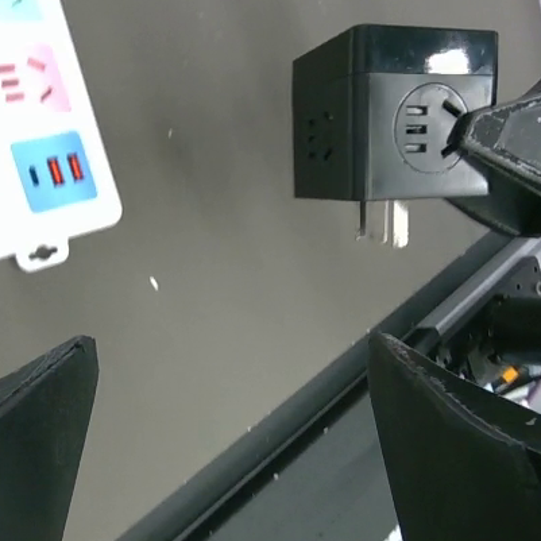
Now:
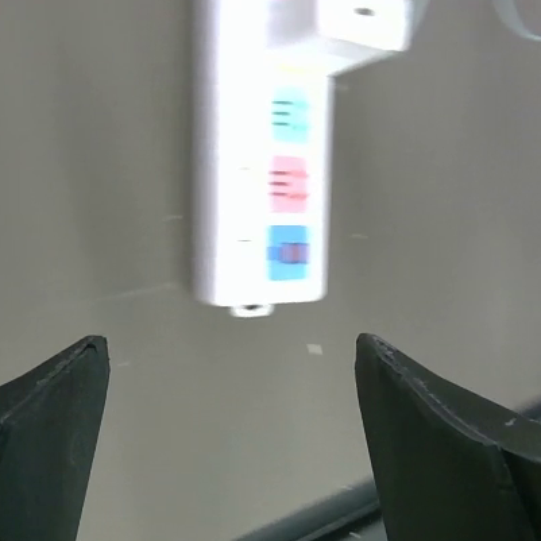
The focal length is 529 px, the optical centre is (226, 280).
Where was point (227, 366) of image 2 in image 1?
[38, 336]
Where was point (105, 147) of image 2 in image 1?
out of view
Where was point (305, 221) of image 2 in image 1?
[66, 125]
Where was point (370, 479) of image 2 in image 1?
[277, 408]
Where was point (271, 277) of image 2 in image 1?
[37, 207]
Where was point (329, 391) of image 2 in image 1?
[191, 326]
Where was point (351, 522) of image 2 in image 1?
[271, 462]
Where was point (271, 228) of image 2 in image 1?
[17, 146]
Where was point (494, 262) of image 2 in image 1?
hidden
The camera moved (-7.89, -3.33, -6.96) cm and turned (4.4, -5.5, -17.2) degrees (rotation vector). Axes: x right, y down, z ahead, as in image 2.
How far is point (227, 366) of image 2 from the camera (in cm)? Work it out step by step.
Same point in image 1: (38, 336)
Lens distortion: small
With the camera's turn undone = (38, 336) rotated by (-4.4, 5.5, 17.2) degrees = (78, 325)
Shift in x = 78 − 227 = -149 px
Pixels from centre = 78 − 226 = -148 px
Depth = (focal length × move right − pixels from centre × move ahead) ÷ shift = (529 × (-7.89) − (-148) × (-6.96)) ÷ (-149) = (-4173.81 − 1030.08) ÷ (-149) = -5203.89 ÷ (-149) = 34.9 cm
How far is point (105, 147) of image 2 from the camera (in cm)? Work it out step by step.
Same point in image 1: out of view, so can't triangulate
Depth by eye ≈ 29.6 cm
